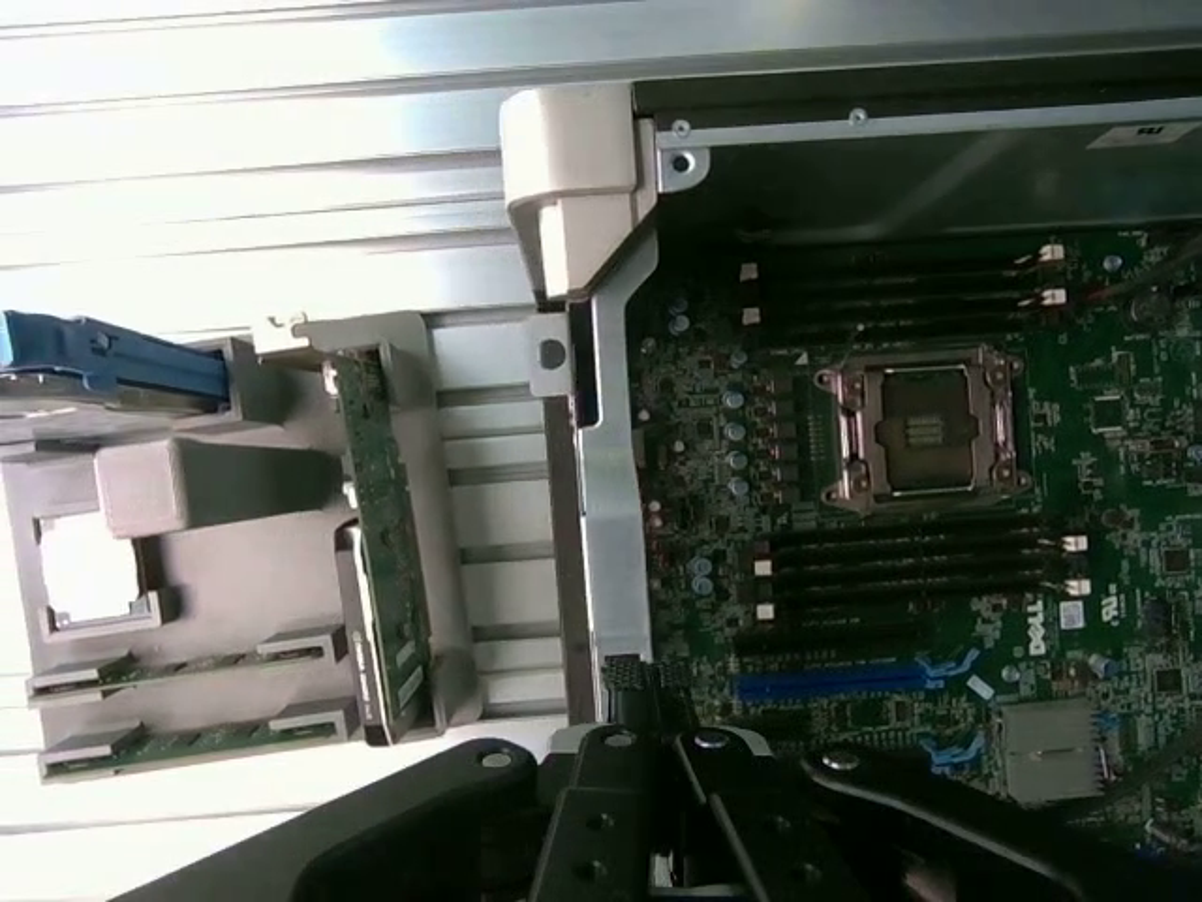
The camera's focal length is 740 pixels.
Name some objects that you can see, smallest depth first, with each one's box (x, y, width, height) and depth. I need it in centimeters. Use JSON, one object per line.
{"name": "green expansion card", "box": [329, 351, 99, 393], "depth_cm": 30.0}
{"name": "green expansion card", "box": [28, 626, 318, 81], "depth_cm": 34.2}
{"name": "green expansion card", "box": [41, 722, 297, 58], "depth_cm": 35.0}
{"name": "green expansion card", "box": [629, 229, 573, 617], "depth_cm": 35.3}

